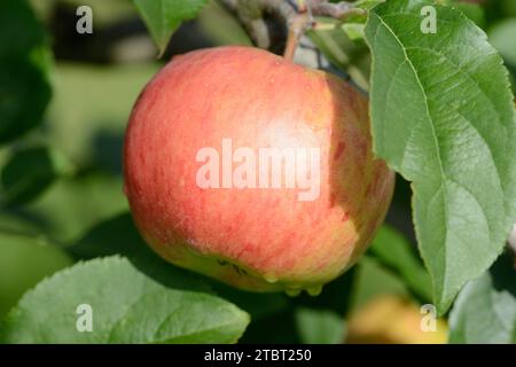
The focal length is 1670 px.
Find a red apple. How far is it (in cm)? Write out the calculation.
Location: (234, 178)
Endpoints: (133, 111), (374, 228)
Span in pixels = √((374 − 133)² + (228 − 111)²) = 268 px
Physical span ≈ 7.4 cm
Distance from the camera = focal length × physical span ÷ span in pixels = 1670 × 7.4 ÷ 268 = 46.1 cm
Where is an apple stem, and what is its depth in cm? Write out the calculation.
Location: (295, 33)
Endpoints: (287, 59), (303, 13)
Span in pixels = √((303 − 287)² + (59 − 13)²) = 49 px
Physical span ≈ 1.4 cm
Distance from the camera = focal length × physical span ÷ span in pixels = 1670 × 1.4 ÷ 49 = 47.7 cm
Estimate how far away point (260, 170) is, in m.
0.452
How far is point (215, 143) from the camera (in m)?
0.454
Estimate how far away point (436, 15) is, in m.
0.460
